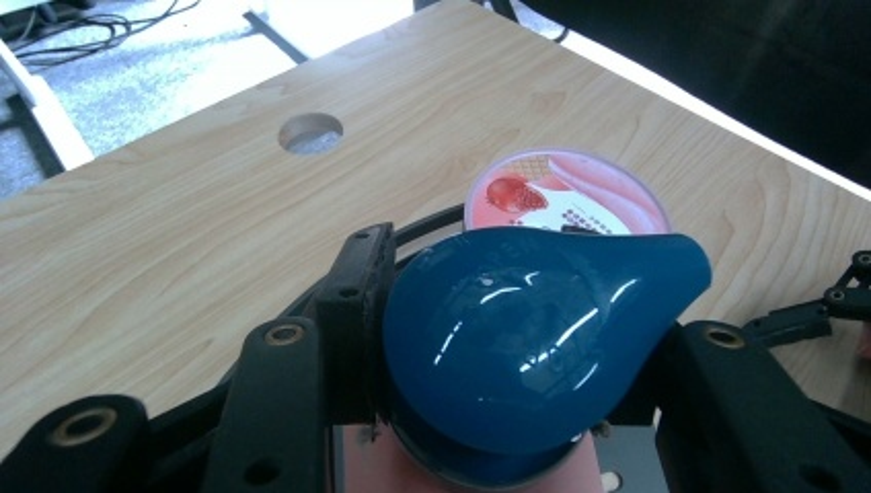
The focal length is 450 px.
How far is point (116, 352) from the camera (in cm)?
23.9
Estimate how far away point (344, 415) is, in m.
0.08
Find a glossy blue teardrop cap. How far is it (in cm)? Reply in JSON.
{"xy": [531, 313], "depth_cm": 7.3}
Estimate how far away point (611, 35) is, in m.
1.25
